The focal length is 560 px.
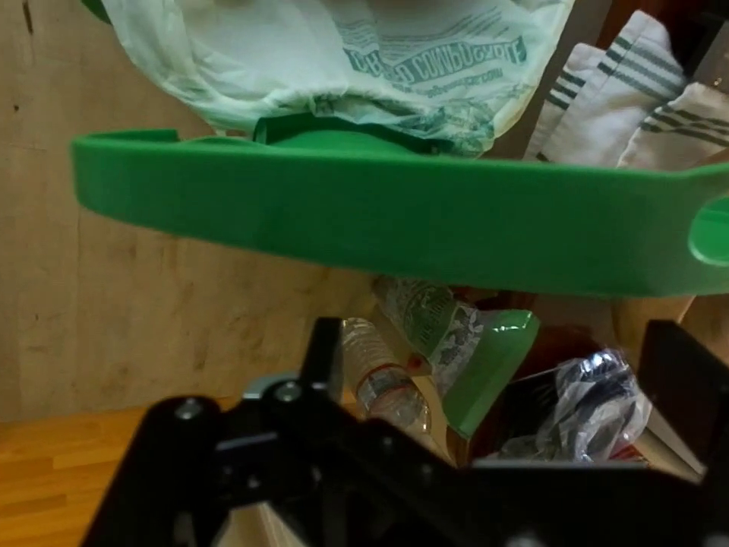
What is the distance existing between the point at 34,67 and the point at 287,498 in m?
0.431

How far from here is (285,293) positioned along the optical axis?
2.060 ft

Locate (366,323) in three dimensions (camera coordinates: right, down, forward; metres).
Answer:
(0.002, 0.062, 0.688)

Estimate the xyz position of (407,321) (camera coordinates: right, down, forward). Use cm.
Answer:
(4.7, 5.2, 60.3)

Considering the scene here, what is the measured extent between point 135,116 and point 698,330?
1.976 feet

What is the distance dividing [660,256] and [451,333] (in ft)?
1.421

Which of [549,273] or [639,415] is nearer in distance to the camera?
[549,273]

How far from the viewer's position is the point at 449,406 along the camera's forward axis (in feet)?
1.795

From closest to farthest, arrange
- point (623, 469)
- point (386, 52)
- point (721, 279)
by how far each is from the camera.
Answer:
1. point (623, 469)
2. point (721, 279)
3. point (386, 52)

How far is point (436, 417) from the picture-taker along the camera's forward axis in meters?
0.676

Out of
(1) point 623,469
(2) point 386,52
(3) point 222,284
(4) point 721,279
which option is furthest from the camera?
(3) point 222,284

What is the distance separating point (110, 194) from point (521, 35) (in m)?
0.303

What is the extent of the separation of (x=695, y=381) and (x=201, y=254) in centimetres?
49.5

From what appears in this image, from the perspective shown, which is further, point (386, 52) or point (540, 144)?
point (540, 144)

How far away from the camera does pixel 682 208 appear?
0.372ft

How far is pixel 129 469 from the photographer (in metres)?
0.093

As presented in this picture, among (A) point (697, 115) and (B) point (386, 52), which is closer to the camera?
(B) point (386, 52)

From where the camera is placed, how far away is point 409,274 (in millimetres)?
107

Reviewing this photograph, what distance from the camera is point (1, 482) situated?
1.668m

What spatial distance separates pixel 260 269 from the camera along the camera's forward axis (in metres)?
0.597

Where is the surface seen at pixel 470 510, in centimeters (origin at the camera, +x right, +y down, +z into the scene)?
(1.4, 3.2, 7.3)

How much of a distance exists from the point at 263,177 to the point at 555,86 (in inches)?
18.10

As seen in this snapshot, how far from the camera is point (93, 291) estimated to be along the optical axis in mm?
532
